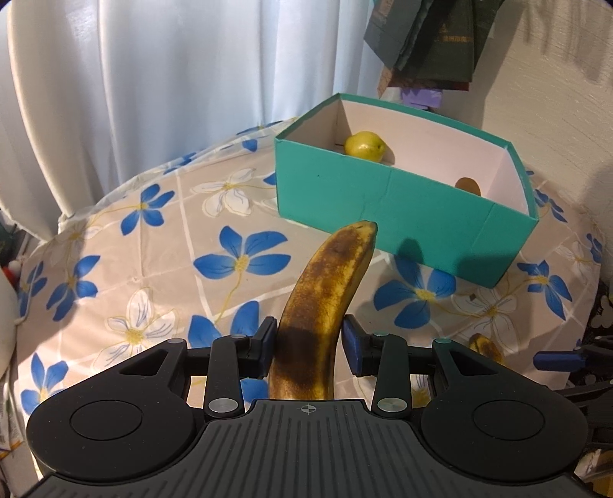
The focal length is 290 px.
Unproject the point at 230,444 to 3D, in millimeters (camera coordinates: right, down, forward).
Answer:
(-16, 40, 49)

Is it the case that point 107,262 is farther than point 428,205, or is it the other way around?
point 107,262

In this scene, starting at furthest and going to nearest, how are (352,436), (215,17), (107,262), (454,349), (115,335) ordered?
(215,17), (107,262), (115,335), (454,349), (352,436)

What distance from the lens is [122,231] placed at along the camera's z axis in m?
0.35

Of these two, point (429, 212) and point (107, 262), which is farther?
point (107, 262)

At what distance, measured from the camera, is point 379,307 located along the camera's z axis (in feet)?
0.92

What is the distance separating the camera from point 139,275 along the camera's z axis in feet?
1.00

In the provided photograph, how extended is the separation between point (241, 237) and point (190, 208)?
10.5cm

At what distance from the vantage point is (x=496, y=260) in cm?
26.3

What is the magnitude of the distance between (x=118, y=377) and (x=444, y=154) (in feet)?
1.58

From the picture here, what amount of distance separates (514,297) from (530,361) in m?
0.09

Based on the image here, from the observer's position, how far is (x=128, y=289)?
0.953 feet

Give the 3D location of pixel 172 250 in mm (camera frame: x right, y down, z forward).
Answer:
(-166, -3, 331)

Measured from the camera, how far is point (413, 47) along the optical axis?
369 millimetres

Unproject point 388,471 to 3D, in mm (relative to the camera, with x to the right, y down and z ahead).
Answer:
(16, 41, 41)

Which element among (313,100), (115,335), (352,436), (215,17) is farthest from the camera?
(313,100)

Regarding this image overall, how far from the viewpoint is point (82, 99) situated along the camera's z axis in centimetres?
30.8

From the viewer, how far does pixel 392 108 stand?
1.298 ft

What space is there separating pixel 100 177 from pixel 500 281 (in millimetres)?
669

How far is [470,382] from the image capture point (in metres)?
0.06

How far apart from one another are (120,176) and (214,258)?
310 millimetres

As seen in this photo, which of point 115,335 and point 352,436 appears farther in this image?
point 115,335

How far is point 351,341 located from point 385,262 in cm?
21.9
